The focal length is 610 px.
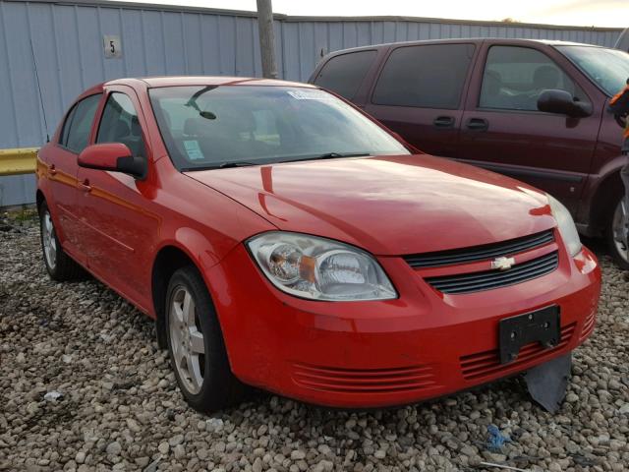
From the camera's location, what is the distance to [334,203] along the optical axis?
2434 mm

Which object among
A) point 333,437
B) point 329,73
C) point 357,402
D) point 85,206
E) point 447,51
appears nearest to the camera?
point 357,402

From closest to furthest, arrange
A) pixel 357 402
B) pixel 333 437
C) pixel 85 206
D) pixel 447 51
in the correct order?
pixel 357 402 < pixel 333 437 < pixel 85 206 < pixel 447 51

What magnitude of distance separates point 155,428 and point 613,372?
2.23m

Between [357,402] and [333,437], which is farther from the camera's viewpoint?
[333,437]

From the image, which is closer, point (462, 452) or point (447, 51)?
point (462, 452)

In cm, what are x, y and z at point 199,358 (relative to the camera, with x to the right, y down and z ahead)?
(-51, 54, 271)

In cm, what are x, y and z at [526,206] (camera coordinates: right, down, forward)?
(91, -13, 264)

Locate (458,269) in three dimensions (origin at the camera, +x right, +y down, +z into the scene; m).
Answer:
(0.52, 0.12, 2.22)

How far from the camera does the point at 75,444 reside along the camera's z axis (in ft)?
8.46

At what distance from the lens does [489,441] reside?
250 cm

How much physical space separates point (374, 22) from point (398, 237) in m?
8.96

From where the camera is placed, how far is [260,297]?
2.19 metres

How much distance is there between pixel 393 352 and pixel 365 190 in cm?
80

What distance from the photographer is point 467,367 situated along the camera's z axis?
219cm

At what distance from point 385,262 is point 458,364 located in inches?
17.3

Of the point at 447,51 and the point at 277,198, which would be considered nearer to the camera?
the point at 277,198

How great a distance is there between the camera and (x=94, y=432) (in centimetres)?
267

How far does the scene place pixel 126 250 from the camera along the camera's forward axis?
3.23 metres

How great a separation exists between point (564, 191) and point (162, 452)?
11.8ft

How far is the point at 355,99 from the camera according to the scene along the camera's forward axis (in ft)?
20.2

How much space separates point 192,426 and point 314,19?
8.37 metres

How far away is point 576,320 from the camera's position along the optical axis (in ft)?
8.16
